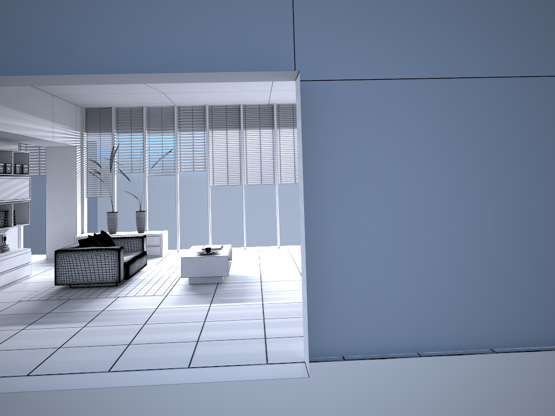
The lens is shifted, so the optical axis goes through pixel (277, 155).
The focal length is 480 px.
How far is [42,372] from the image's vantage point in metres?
3.64

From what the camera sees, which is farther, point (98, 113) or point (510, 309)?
point (98, 113)

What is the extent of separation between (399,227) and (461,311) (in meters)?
0.84

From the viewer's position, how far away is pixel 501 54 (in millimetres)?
4004

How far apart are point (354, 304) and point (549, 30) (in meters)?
2.82

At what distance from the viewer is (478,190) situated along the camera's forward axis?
3.93 metres

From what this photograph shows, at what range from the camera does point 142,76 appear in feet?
11.8

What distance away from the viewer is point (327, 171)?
387cm

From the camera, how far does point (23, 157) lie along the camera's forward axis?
325 inches

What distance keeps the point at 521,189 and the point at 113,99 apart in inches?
295

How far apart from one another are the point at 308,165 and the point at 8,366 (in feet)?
9.41

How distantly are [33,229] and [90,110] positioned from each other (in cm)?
936

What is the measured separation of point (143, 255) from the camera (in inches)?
303

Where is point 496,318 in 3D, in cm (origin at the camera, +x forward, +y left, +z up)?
(388, -177, -133)

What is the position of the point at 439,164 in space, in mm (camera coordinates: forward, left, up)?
(3924, -1333, -78)

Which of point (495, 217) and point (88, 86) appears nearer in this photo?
point (495, 217)

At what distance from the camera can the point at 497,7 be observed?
158 inches

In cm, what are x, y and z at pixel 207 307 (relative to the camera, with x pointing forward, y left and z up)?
(539, 79, -173)

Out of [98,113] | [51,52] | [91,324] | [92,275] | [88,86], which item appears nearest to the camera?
[51,52]

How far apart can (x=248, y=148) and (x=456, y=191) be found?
21.6ft

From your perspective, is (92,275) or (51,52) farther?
(92,275)

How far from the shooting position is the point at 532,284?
12.8 ft

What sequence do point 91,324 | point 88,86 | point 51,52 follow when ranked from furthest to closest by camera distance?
1. point 88,86
2. point 91,324
3. point 51,52
